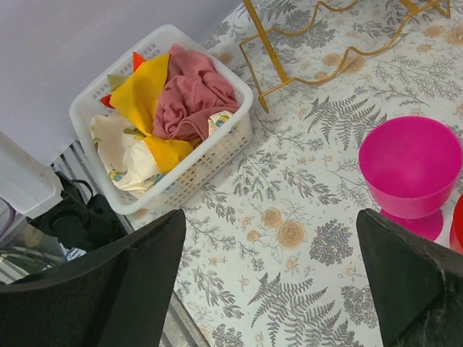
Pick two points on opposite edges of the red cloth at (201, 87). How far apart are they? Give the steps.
Physical size ~ 13.9 cm
Edges: (189, 140), (208, 57)
Size in the image = sqrt((208 - 189)**2 + (140 - 57)**2) = 85 px
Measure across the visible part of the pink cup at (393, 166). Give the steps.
Physical size ~ 8.2 cm
Edges: (360, 155), (453, 186)
Size in the image = sqrt((453 - 360)**2 + (186 - 155)**2) = 98 px
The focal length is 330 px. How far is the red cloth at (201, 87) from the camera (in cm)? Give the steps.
Distance from the camera = focal length * physical size / size in the image = 330 * 13.9 / 85 = 54.0 cm
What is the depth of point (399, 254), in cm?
10.0
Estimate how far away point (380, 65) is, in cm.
55.4
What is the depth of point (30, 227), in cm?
71.2
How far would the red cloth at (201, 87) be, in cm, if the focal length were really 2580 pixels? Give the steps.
Distance from the camera = focal length * physical size / size in the image = 2580 * 13.9 / 85 = 421.9 cm
